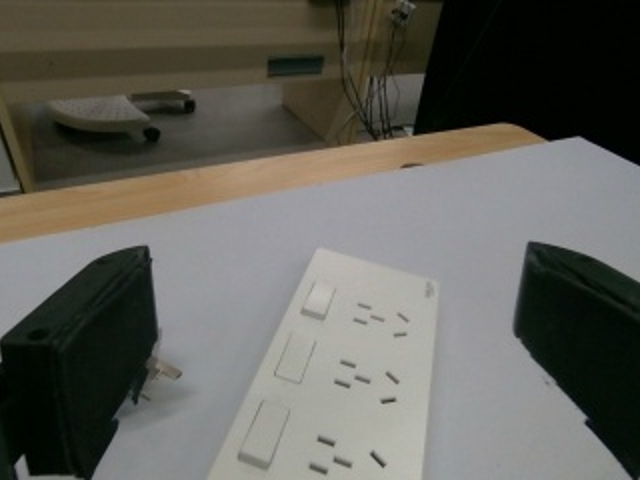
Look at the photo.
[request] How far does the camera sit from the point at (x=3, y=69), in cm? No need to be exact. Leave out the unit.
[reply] 107
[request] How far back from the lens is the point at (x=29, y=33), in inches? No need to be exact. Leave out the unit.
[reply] 41
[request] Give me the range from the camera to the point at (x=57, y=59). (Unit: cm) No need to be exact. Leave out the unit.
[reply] 111
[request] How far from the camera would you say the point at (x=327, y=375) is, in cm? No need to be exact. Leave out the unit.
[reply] 22
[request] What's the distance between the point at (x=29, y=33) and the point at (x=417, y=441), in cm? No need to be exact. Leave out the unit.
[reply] 131
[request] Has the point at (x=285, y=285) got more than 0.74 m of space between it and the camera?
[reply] No.
